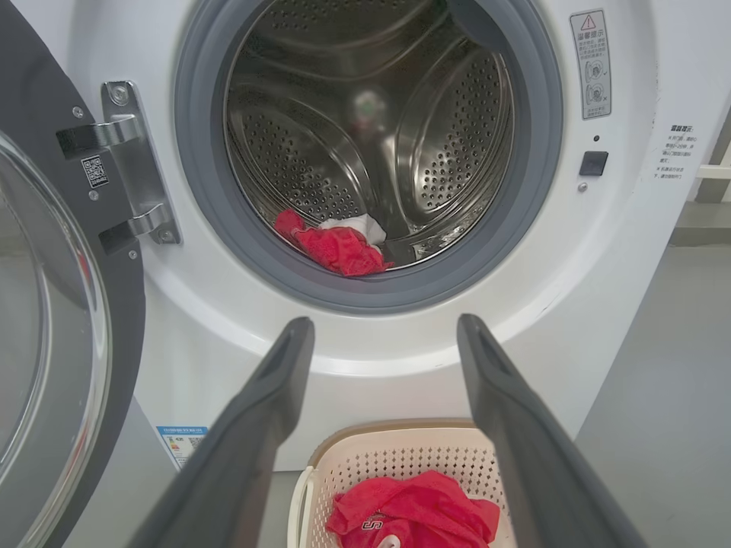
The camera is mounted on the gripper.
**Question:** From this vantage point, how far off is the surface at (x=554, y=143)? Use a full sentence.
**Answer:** The estimated depth of the surface at (x=554, y=143) from the camera is 32.5 cm.

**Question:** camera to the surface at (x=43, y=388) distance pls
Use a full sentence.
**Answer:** Measured from the camera, the surface at (x=43, y=388) is 24.2 cm away.

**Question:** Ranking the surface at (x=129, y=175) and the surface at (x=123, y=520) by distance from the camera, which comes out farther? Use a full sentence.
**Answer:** Measured from the camera, the farther of the surface at (x=129, y=175) and the surface at (x=123, y=520) is the surface at (x=123, y=520).

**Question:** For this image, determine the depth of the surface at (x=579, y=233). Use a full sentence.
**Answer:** The camera sees the surface at (x=579, y=233) at a depth of 36.7 cm.

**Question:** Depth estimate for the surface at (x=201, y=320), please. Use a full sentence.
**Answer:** Measured from the camera, the surface at (x=201, y=320) is 40.2 cm away.

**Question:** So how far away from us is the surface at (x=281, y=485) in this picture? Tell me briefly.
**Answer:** The depth of the surface at (x=281, y=485) is 53.8 cm.

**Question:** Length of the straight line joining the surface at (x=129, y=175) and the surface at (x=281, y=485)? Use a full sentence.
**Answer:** Between the surface at (x=129, y=175) and the surface at (x=281, y=485), the distance is 45.8 cm.

